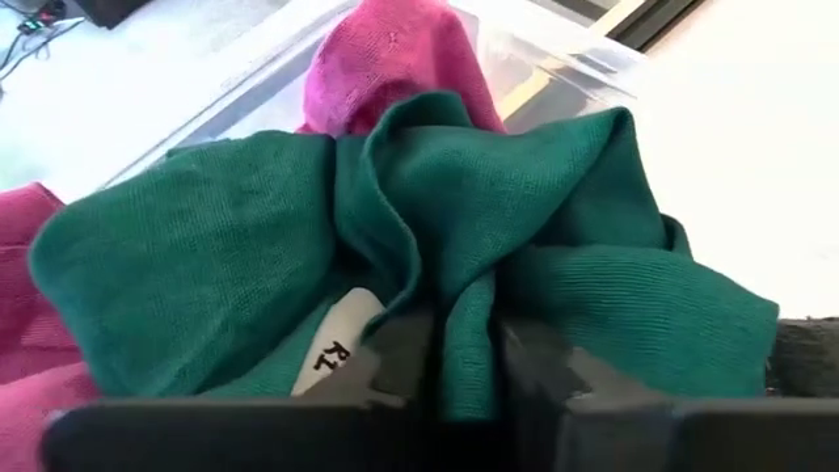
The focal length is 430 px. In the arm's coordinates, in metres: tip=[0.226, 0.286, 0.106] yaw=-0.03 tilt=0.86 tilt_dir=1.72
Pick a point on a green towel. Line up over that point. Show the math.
Green towel: pixel (433, 262)
Going straight down, the gripper lands at: (461, 314)
Gap right in the picture ≈ -0.003 m
Gap up in the picture ≈ 0.005 m
Picture right, in the arm's axes = (cos(yaw), sin(yaw)) = (cos(-0.03), sin(-0.03)) = (1.000, -0.030)
Picture up, in the arm's axes = (-sin(yaw), cos(yaw)) = (0.030, 1.000)
Move = gap right × picture right + gap up × picture up = -0.003 × (1.000, -0.030) + 0.005 × (0.030, 1.000) = (-0.003, 0.005) m
Target = tip + move = (0.226, 0.286) + (-0.003, 0.005) = (0.223, 0.291) m
Length of the move = √((-0.003)² + 0.005²) = 0.006 m
Lined up before moving (within 0.02 m)? 0.006 < 0.02, so yes
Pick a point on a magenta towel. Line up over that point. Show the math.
Magenta towel: pixel (392, 66)
Going straight down, the gripper lands at: (461, 314)
Gap right in the picture ≈ -0.011 m
Gap up in the picture ≈ 0.055 m
Picture right, in the arm's axes = (cos(yaw), sin(yaw)) = (cos(-0.03), sin(-0.03)) = (1.000, -0.030)
Picture up, in the arm's axes = (-sin(yaw), cos(yaw)) = (0.030, 1.000)
Move = gap right × picture right + gap up × picture up = -0.011 × (1.000, -0.030) + 0.055 × (0.030, 1.000) = (-0.009, 0.055) m
Target = tip + move = (0.226, 0.286) + (-0.009, 0.055) = (0.217, 0.341) m
Length of the move = √((-0.009)² + 0.055²) = 0.056 m
Lined up before moving (within 0.02 m)? 0.056 ≥ 0.02, so no
